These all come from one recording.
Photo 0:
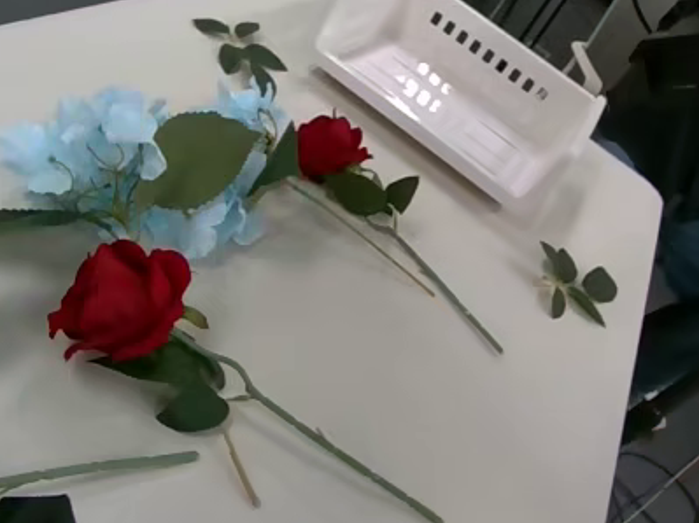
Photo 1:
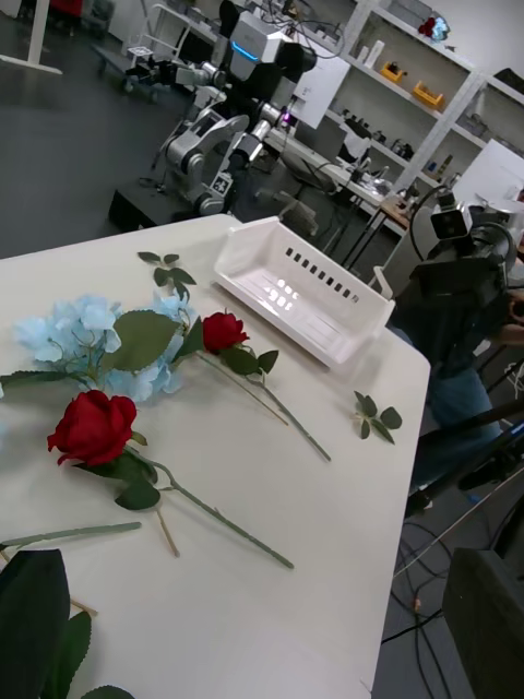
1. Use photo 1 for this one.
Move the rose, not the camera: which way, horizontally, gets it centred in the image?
right
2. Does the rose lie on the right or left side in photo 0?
left
